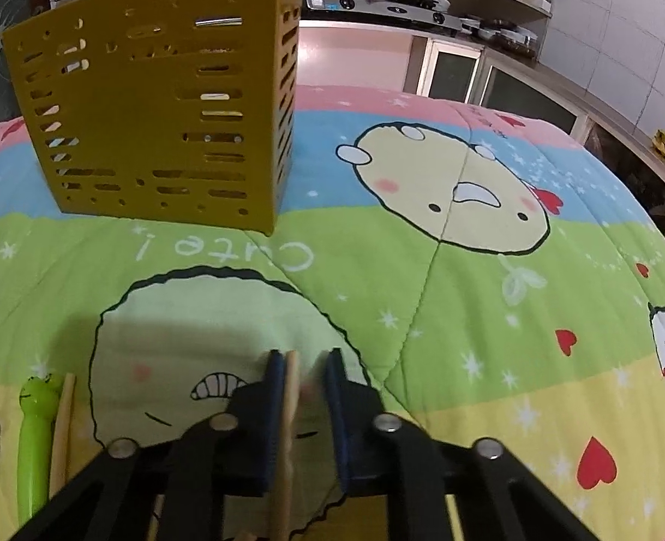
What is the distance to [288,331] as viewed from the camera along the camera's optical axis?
0.13m

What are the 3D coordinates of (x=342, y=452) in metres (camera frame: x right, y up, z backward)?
(0.003, -0.044, -0.073)

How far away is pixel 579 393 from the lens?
12.0 centimetres

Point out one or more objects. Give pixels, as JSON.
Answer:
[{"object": "wooden chopstick", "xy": [282, 464]}]

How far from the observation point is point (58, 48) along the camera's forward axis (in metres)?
0.09

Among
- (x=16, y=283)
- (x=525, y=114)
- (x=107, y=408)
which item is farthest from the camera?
(x=525, y=114)

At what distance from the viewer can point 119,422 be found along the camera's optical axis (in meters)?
0.10

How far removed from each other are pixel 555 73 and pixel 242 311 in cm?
186.3

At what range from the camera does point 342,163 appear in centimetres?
21.9

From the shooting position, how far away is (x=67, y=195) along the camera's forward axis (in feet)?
0.52

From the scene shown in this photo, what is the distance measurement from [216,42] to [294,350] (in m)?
0.13

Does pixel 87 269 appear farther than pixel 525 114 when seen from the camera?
No

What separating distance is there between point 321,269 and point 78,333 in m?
0.12

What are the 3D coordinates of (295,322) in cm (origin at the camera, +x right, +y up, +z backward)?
(-1.5, -2.1, -13.6)

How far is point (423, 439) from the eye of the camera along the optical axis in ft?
0.24

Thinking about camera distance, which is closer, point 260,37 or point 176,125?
point 260,37

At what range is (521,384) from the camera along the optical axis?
12.4cm

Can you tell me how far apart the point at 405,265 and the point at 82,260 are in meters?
0.17
